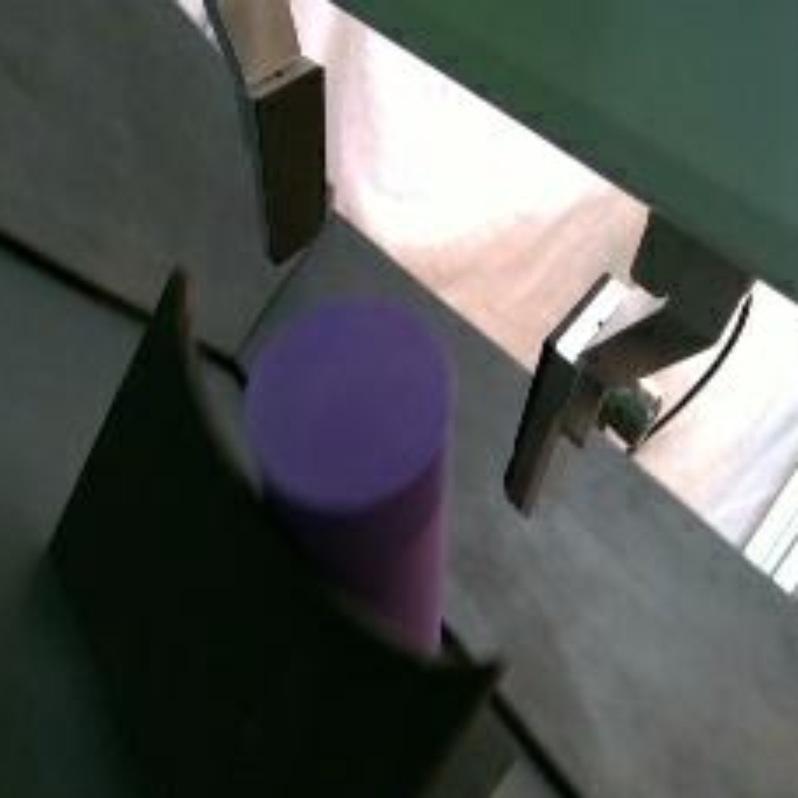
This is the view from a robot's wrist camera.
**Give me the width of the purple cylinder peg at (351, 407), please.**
That'd be about 42 mm.

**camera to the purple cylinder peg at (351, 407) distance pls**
127 mm.

